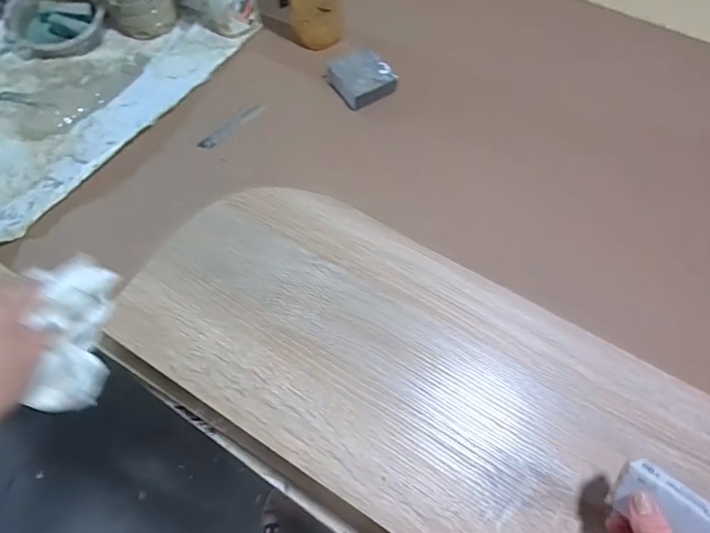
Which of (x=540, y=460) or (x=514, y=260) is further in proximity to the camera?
(x=514, y=260)

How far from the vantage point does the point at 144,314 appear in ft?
1.482

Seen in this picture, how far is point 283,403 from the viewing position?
41.6 cm

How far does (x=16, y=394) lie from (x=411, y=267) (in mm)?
354

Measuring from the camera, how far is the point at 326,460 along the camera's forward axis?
1.290 ft

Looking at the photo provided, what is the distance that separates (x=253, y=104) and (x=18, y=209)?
0.300 meters

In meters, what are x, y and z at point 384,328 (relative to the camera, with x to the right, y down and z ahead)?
(0.028, 0.058, 0.447)

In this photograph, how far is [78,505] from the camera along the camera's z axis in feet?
4.078

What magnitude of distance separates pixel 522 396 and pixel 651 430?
107 mm

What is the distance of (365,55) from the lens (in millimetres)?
625

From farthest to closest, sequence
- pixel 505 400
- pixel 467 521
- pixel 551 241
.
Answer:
pixel 551 241 > pixel 505 400 > pixel 467 521

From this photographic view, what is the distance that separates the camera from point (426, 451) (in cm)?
39.8

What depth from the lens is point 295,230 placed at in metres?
0.489

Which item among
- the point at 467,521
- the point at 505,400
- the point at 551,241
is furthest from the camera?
the point at 551,241

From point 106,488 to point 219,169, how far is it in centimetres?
108.7

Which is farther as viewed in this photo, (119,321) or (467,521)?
(119,321)

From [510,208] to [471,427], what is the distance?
0.307m

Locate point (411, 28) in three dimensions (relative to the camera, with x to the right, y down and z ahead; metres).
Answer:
(0.071, -0.300, 0.602)

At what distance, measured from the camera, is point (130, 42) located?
2.270 ft

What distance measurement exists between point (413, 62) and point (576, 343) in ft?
1.295

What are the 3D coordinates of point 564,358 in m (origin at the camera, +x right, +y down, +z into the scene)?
(0.191, 0.083, 0.434)

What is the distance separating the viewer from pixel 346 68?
61.4cm

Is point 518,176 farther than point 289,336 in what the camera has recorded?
Yes
